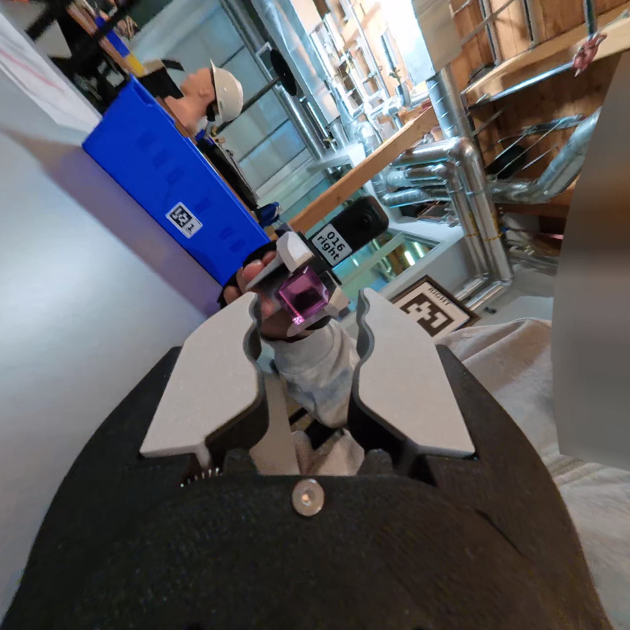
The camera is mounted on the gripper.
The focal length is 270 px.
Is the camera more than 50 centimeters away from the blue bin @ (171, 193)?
No
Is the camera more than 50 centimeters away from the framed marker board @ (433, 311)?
Yes
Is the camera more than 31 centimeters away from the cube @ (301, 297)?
No
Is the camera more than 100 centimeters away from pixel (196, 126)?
Yes
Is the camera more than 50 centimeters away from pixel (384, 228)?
No
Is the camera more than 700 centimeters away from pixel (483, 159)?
No
